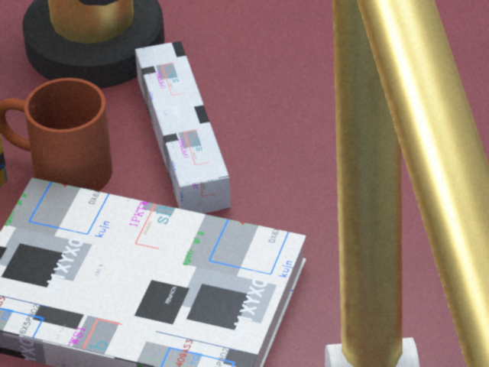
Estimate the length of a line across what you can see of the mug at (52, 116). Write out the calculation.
Real size ≈ 8.8 cm
Opposite edges: (49, 81), (59, 183)
Size in pixels = √((59 - 49)² + (183 - 81)²) = 102 px
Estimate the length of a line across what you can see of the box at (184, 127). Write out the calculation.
Real size ≈ 4.9 cm
Opposite edges: (157, 136), (208, 120)
Size in pixels = √((208 - 157)² + (136 - 120)²) = 53 px
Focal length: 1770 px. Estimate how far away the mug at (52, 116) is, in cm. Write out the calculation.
Distance = focal length · real size / size in pixels = 1770 · 8.8 / 102 = 152.7 cm
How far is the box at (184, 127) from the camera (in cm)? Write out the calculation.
Distance = focal length · real size / size in pixels = 1770 · 4.9 / 53 = 163.6 cm
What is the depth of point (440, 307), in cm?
142.1
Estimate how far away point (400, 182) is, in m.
1.153
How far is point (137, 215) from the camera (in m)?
1.464
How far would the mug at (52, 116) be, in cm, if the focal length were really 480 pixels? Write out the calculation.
Distance = focal length · real size / size in pixels = 480 · 8.8 / 102 = 41.4 cm
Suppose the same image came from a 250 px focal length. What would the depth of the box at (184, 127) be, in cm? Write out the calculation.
Distance = focal length · real size / size in pixels = 250 · 4.9 / 53 = 23.1 cm
